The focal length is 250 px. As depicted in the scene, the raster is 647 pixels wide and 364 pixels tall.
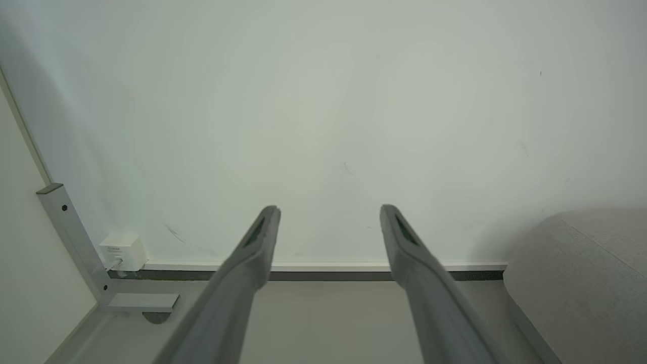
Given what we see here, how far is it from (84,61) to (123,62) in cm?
8.4

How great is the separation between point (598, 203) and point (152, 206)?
1.20 metres

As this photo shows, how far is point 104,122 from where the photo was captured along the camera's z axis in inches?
21.00

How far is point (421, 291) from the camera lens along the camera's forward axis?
0.07 metres

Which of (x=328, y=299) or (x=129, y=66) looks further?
(x=328, y=299)

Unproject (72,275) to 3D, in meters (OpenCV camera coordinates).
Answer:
(-0.535, 0.177, 0.499)

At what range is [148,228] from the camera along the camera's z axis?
2.158 feet

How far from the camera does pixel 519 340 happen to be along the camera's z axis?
58.1 centimetres

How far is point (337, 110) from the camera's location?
53.1 cm

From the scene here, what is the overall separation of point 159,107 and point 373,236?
1.971ft

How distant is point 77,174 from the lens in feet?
1.92

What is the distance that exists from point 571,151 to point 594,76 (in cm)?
17.1

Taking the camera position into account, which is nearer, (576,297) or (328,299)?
(576,297)

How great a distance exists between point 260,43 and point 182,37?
0.497ft

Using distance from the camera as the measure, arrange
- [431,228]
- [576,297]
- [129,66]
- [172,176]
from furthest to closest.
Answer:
[431,228] > [172,176] > [129,66] > [576,297]

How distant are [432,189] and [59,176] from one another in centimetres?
93.9

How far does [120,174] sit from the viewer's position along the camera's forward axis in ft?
1.93

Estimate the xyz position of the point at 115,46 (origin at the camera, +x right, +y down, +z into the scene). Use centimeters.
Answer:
(-41.4, -29.3, 46.9)

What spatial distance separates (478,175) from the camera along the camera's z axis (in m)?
0.60

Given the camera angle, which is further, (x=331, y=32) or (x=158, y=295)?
(x=158, y=295)

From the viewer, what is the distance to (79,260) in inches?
19.88

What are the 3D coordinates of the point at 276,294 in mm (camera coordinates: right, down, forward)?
(-134, 293, 705)

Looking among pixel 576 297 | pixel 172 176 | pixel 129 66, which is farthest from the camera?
pixel 172 176
